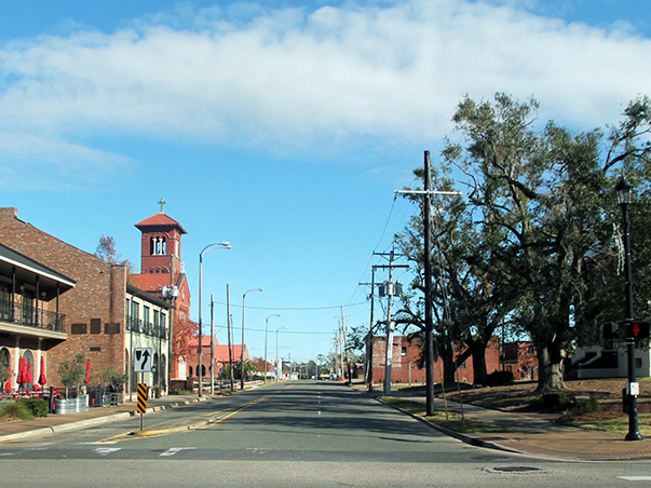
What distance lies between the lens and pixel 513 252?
34781mm

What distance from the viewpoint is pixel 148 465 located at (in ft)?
45.2

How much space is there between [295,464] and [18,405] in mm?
16135

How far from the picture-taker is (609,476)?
13.0 metres

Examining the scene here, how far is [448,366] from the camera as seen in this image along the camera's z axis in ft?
180

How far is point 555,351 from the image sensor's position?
36480 mm

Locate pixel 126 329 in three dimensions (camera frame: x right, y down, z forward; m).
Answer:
(-12.08, 5.23, 45.13)

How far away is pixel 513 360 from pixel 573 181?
48475mm

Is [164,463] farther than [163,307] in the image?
No

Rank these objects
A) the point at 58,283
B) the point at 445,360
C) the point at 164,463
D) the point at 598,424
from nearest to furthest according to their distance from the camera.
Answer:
the point at 164,463 → the point at 598,424 → the point at 58,283 → the point at 445,360

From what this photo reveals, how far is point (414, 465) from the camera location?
14286 mm

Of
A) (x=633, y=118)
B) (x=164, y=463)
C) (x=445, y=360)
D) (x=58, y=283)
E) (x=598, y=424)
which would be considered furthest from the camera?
(x=445, y=360)

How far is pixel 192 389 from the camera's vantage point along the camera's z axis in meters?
64.1

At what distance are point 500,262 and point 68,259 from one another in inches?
975

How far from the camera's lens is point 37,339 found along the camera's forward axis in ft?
135

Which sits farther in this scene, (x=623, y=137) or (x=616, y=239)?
(x=623, y=137)

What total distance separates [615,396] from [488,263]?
30.1ft

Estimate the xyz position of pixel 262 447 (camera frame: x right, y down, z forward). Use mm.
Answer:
(-1467, 4752, 17564)

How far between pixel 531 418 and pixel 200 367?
29.6m

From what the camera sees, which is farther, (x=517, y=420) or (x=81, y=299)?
(x=81, y=299)

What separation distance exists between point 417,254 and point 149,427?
29.6 meters

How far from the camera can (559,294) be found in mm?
33120

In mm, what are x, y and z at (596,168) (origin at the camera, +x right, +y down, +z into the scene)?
(11140, -3099, 32217)
